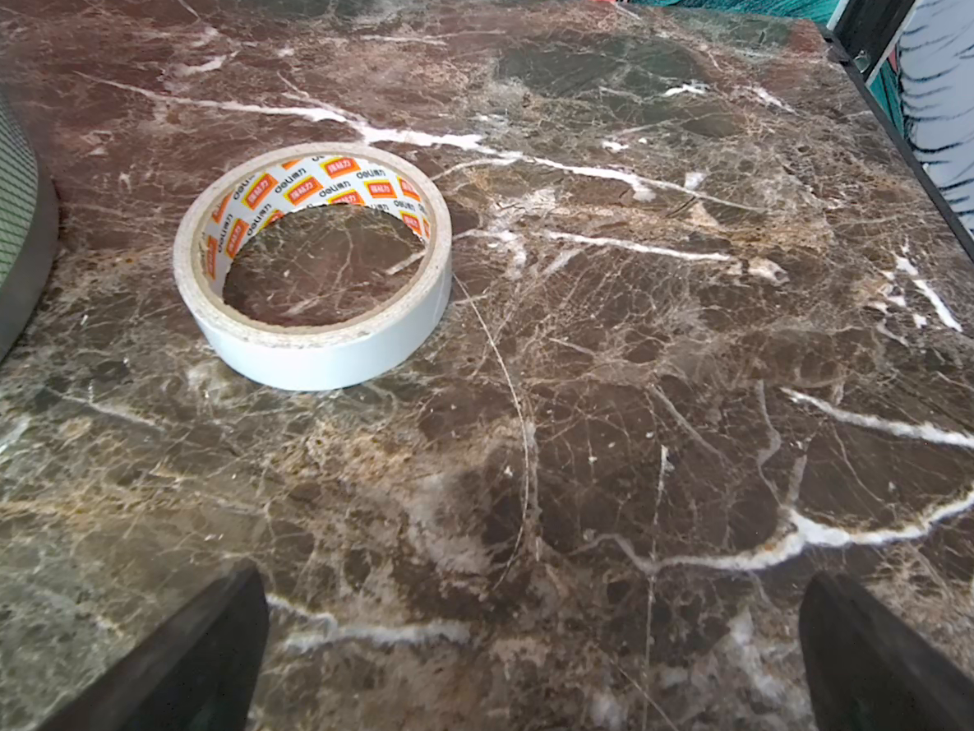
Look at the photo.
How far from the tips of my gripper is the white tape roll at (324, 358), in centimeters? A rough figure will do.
10 centimeters

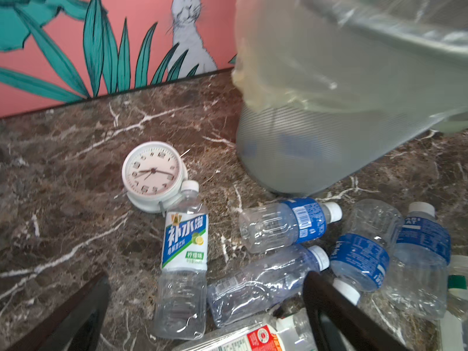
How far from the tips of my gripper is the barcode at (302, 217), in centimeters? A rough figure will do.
24 centimeters

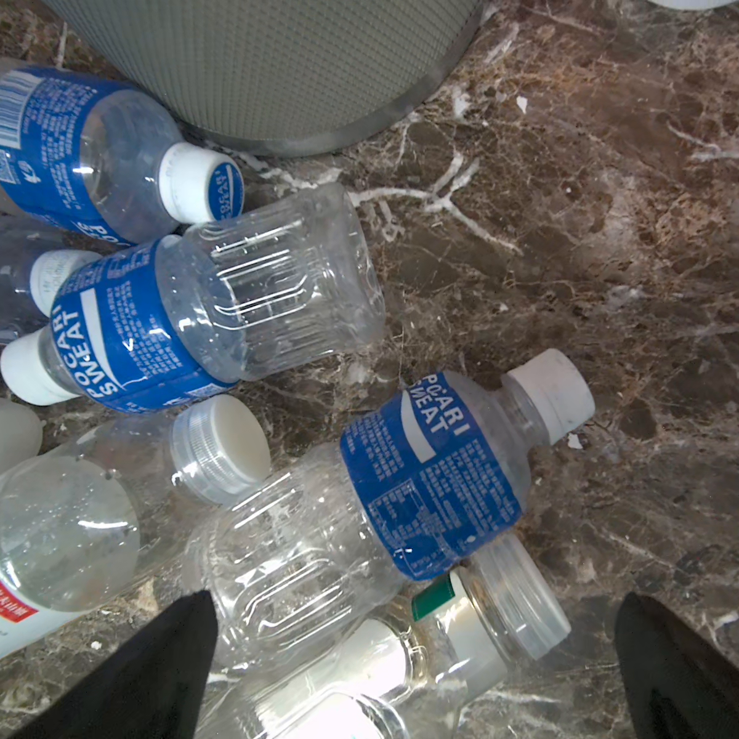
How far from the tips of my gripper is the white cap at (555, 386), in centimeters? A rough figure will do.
9 centimeters

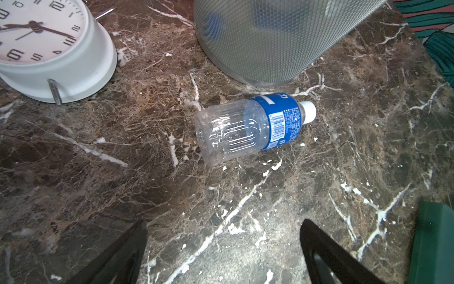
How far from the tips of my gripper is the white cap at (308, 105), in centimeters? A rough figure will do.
19 centimeters

